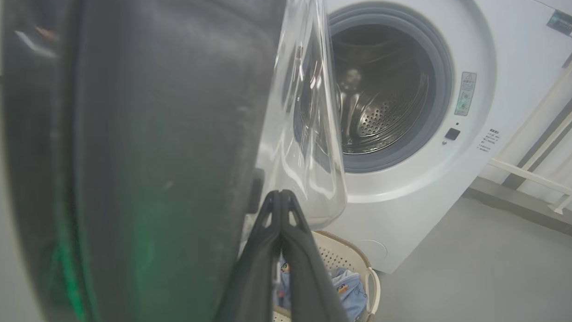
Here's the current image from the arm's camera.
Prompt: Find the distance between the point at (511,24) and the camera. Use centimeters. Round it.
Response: 36 centimeters.

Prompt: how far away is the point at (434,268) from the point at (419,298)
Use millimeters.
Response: 178 millimeters.

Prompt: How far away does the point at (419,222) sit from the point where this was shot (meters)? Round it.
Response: 0.56 meters.

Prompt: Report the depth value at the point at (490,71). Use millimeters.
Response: 402 millimeters.

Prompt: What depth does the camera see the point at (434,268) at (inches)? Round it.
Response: 30 inches.

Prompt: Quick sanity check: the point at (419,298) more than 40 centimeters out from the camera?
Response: Yes.

